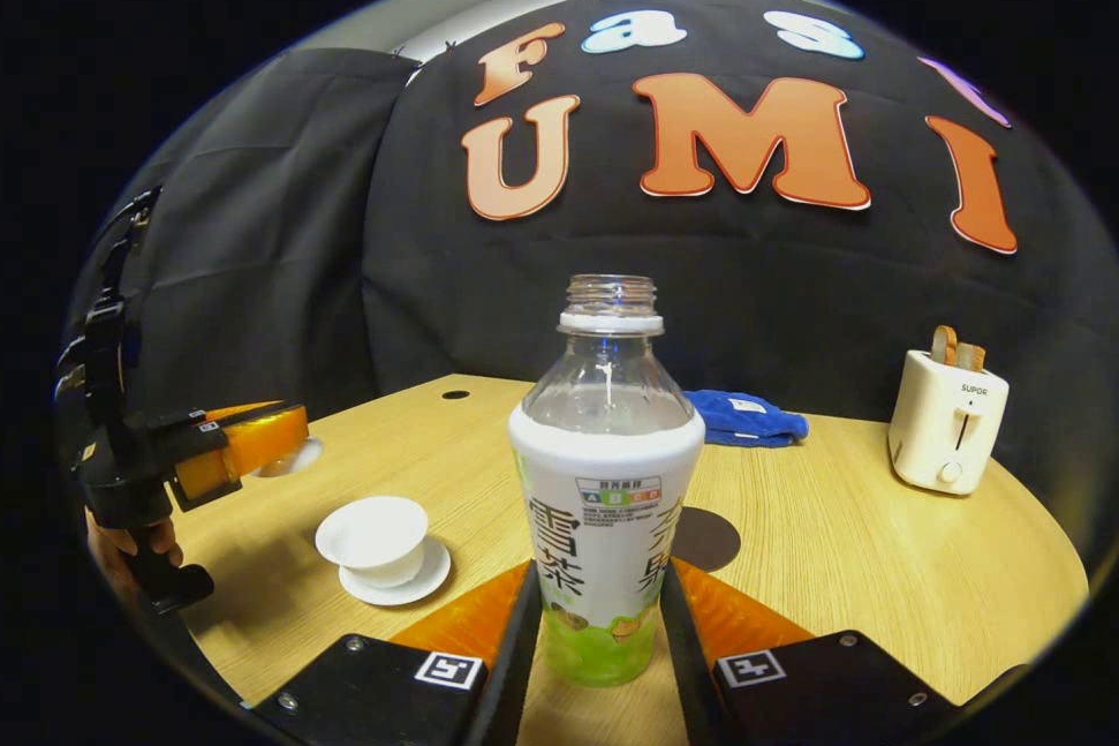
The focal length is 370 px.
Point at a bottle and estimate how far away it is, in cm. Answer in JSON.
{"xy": [606, 428], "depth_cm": 8.7}
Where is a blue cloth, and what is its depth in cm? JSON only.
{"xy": [760, 424], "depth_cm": 44.7}
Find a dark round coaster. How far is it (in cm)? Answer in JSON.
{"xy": [709, 543], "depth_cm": 26.9}
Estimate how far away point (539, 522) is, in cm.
10.2
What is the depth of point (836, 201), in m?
0.35
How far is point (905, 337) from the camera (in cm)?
38.3
